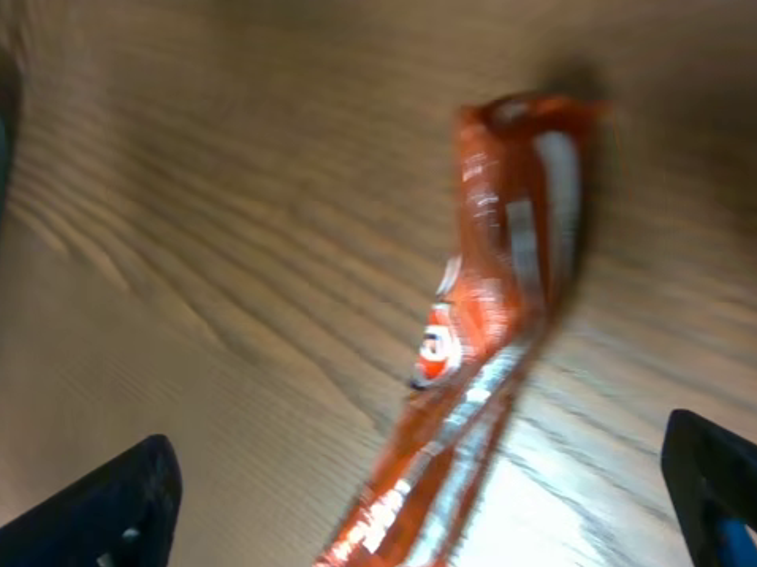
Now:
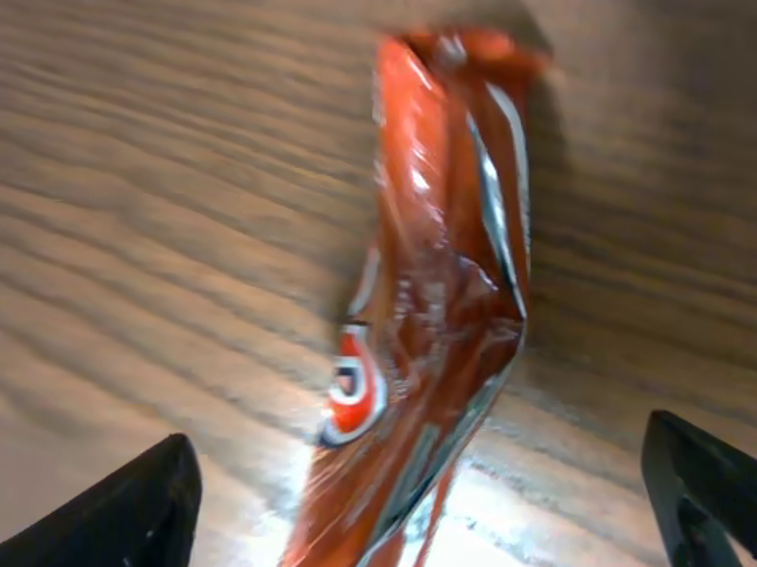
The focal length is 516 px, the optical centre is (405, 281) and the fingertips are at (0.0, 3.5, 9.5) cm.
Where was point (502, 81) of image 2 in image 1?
[557, 130]
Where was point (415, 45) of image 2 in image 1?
[478, 115]
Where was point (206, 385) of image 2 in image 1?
[340, 337]
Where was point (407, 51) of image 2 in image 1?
[471, 121]
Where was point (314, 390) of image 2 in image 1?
[411, 347]
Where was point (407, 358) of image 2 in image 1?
[475, 330]
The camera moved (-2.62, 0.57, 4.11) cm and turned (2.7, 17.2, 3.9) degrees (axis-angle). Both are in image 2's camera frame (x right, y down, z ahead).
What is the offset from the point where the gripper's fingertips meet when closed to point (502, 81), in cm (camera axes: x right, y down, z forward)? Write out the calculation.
In image 1: (557, 130)
Lens distortion: small
Corrected for the turn = (557, 130) rotated by (-2.7, -17.2, -3.9) degrees = (388, 157)
Disparity in x = 388 - 502 = -114 px
Pixels from centre = 388 - 405 = -17 px
Depth = (focal length * move right - pixels from centre * move ahead) / disparity = (516 * (-2.62) - (-17) * 4.11) / (-114) = (-1351.92 - (-69.87)) / (-114) = -1282.05 / (-114) = 11.2 cm
Right of the camera = (x - centre x) * depth / focal length = (502 - 405) * 11.2 / 516 = 2.1 cm
Down from the camera = (y - centre y) * depth / focal length = (81 - 281) * 11.2 / 516 = -4.3 cm
Offset = (right, down, depth) - fingertips = (2.1, -4.3, 11.2) - (0.0, 3.5, 9.5) = (2.1, -7.8, 1.7) cm
Between the fingers? no
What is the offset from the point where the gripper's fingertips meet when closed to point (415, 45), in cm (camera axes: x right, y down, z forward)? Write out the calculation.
In image 1: (478, 115)
Lens distortion: small
Corrected for the turn = (478, 115) rotated by (-2.7, -17.2, -3.9) degrees = (311, 141)
Disparity in x = 311 - 415 = -104 px
Pixels from centre = 311 - 405 = -94 px
Depth = (focal length * move right - pixels from centre * move ahead) / disparity = (516 * (-2.62) - (-94) * 4.11) / (-104) = (-1351.92 - (-386.34)) / (-104) = -965.58 / (-104) = 9.3 cm
Right of the camera = (x - centre x) * depth / focal length = (415 - 405) * 9.3 / 516 = 0.2 cm
Down from the camera = (y - centre y) * depth / focal length = (45 - 281) * 9.3 / 516 = -4.3 cm
Offset = (right, down, depth) - fingertips = (0.2, -4.3, 9.3) - (0.0, 3.5, 9.5) = (0.2, -7.8, -0.2) cm
Between the fingers? no
